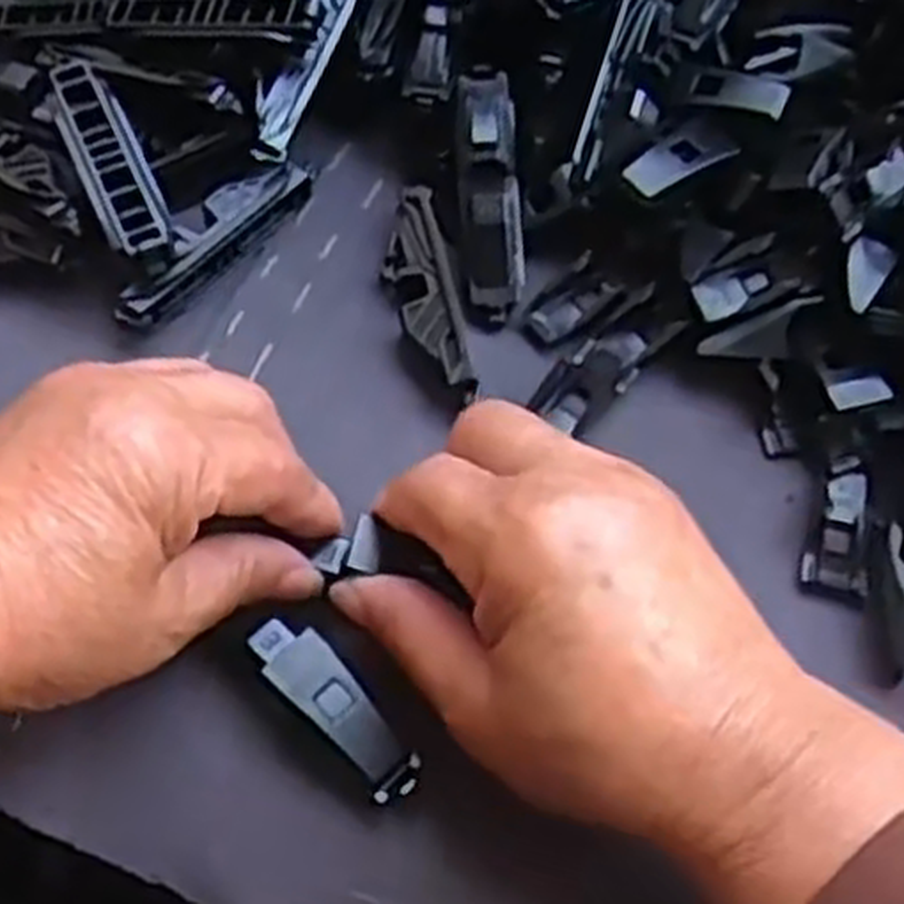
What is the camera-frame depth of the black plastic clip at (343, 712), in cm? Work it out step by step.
Edge pixels: (264, 622), (412, 791)
Real size across the line of sight ≈ 5.7 cm
Size in the image = √((412 − 264)² + (791 − 622)²) = 225 px
Focal length ≈ 1270 px
Depth = focal length × real size ÷ size in the image = 1270 × 5.7 ÷ 225 = 32.2 cm
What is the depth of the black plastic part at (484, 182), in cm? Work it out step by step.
Edge pixels: (481, 75), (495, 322)
Real size across the line of sight ≈ 7.8 cm
Size in the image = √((495 − 481)² + (322 − 75)²) = 247 px
Depth = focal length × real size ÷ size in the image = 1270 × 7.8 ÷ 247 = 40.1 cm
